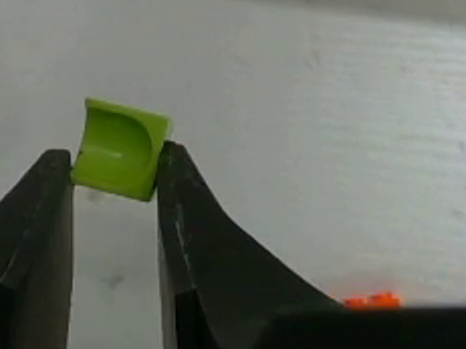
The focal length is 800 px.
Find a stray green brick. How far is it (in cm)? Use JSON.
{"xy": [115, 162], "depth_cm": 14.7}
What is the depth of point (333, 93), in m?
0.235
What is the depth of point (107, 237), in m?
0.243
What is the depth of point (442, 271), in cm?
21.6
